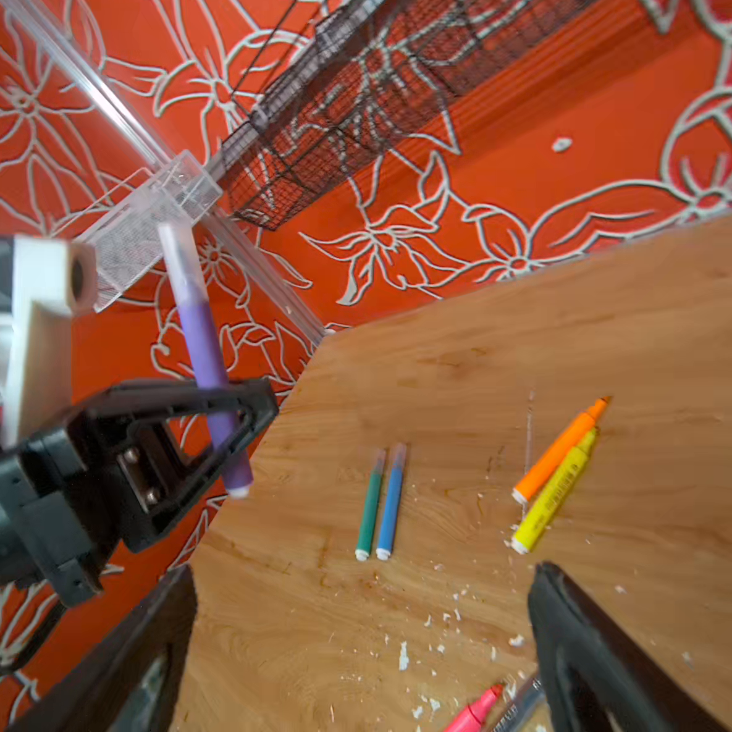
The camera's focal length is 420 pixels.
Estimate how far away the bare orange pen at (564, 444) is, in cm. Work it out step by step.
True size ≈ 12.5 cm
Edges: (516, 500), (607, 396)
Size in the image = √((607 − 516)² + (500 − 396)²) = 138 px
Depth = focal length × true size ÷ size in the image = 420 × 12.5 ÷ 138 = 38.0 cm
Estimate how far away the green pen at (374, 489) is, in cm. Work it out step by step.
True size ≈ 13.6 cm
Edges: (361, 560), (382, 449)
Size in the image = √((382 − 361)² + (560 − 449)²) = 113 px
Depth = focal length × true size ÷ size in the image = 420 × 13.6 ÷ 113 = 50.5 cm
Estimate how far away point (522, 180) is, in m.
0.555
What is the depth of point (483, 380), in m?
0.519
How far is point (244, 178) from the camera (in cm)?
75.8
